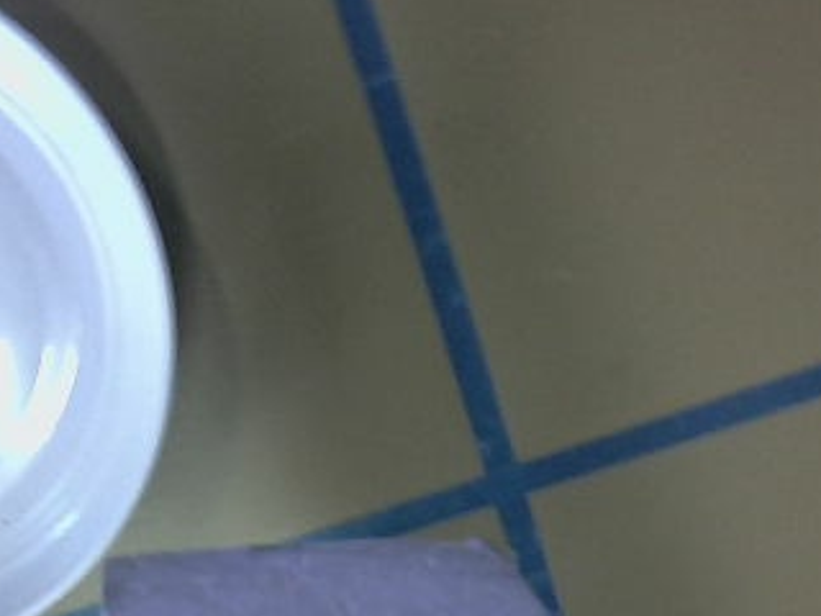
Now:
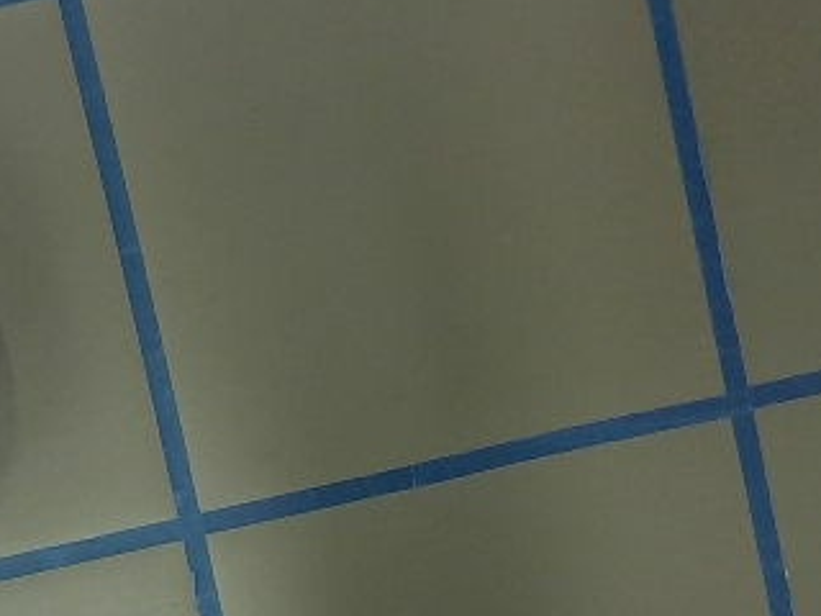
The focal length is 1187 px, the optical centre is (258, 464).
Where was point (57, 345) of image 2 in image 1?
[286, 242]
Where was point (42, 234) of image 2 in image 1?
[244, 72]
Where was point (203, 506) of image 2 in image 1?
[522, 454]
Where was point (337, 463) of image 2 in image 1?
[716, 369]
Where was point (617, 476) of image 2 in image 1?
out of view
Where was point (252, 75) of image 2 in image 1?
out of view
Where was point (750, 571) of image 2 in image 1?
out of view
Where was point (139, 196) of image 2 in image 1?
out of view
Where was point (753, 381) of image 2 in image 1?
out of view
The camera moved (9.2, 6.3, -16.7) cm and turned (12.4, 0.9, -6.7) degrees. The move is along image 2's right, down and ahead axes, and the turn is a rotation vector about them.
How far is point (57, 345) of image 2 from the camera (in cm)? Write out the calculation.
Same point in image 1: (286, 242)
Lens distortion: small
Without the rotation = (286, 242) rotated by (-12.4, -0.9, 6.7) degrees = (277, 505)
Disparity in x = 277 − 57 = 220 px
Pixels from centre = 277 − 258 = 19 px
Depth = (focal length × move right − pixels from centre × move ahead) ÷ disparity = (1187 × 9.2 − 19 × (-16.7)) ÷ 220 = (10920.4 − (-317.3)) ÷ 220 = 11237.7 ÷ 220 = 51.1 cm
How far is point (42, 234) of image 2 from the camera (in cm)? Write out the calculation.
Same point in image 1: (244, 72)
Lens distortion: small
Without the rotation = (244, 72) rotated by (-12.4, -0.9, 6.7) degrees = (256, 341)
Disparity in x = 256 − 42 = 214 px
Pixels from centre = 256 − 258 = -2 px
Depth = (focal length × move right − pixels from centre × move ahead) ÷ disparity = (1187 × 9.2 − (-2) × (-16.7)) ÷ 214 = (10920.4 − 33.4) ÷ 214 = 10887 ÷ 214 = 50.9 cm
